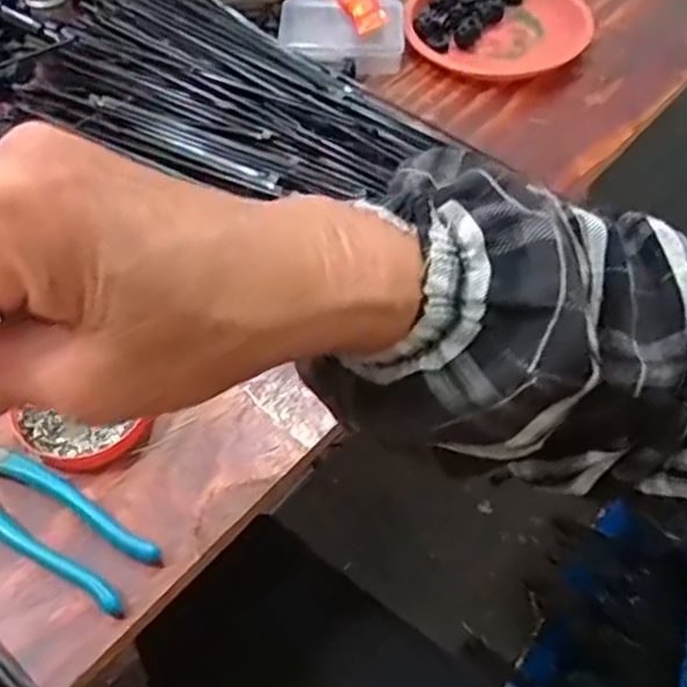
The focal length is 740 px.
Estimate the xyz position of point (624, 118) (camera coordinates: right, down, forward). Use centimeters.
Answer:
(22.6, -18.2, 61.2)

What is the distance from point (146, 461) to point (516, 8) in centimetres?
52.6

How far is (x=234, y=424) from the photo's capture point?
426 millimetres

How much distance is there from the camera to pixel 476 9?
658 mm

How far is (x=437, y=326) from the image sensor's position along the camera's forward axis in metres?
0.215

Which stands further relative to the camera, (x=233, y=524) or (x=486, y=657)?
(x=486, y=657)

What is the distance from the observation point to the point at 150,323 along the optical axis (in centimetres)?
17.1

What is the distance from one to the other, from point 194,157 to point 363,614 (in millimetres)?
360

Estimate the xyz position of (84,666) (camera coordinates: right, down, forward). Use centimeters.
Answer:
(-12.6, 15.7, 35.3)

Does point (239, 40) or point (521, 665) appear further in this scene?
point (521, 665)

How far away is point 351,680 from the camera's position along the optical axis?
21.35 inches

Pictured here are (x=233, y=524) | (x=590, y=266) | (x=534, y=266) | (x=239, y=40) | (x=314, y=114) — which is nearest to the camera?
(x=534, y=266)

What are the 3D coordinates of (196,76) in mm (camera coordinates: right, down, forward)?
(-110, -200, 555)

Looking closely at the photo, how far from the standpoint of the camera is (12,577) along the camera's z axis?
377 mm

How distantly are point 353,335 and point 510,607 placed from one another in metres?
0.986

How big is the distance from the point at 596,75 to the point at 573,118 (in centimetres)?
4.7

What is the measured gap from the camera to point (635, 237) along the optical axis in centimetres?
27.7

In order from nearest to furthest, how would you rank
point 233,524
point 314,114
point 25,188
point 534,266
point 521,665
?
point 25,188 → point 534,266 → point 233,524 → point 314,114 → point 521,665

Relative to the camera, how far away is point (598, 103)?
620 millimetres

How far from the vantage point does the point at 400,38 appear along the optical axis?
0.630 metres

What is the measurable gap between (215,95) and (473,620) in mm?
863

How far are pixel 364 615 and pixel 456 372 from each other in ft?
1.269

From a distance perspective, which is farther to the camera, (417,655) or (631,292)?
(417,655)
